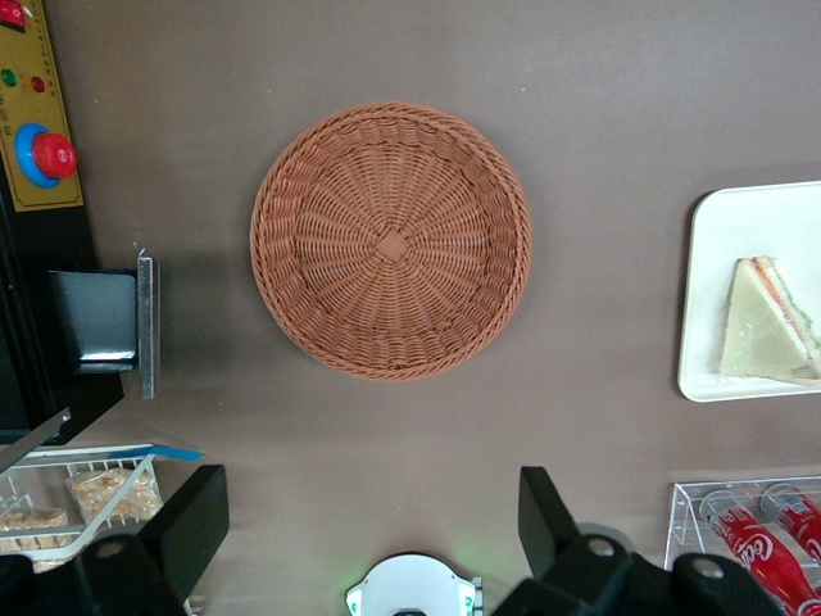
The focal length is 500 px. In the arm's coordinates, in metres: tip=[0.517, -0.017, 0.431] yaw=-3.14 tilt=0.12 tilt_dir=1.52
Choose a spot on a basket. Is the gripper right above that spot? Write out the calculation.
Basket: pixel (391, 241)
Spot straight below the gripper: (402, 256)
Offset right in the picture ≈ -0.012 m
Offset up in the picture ≈ 0.016 m
Picture right, in the arm's axes = (cos(yaw), sin(yaw)) = (cos(-3.14), sin(-3.14)) = (-1.000, -0.002)
Picture up, in the arm's axes = (-sin(yaw), cos(yaw)) = (0.002, -1.000)
Move = offset right × picture right + offset up × picture up = -0.012 × (-1.000, -0.002) + 0.016 × (0.002, -1.000) = (0.012, -0.016) m
Goal = tip + move = (0.517, -0.017) + (0.012, -0.016) = (0.529, -0.033) m
Distance to move = √(0.012² + (-0.016)²) = 0.02000 m
Lined up (within 0.02 m)? 0.02000 ≥ 0.02, so no
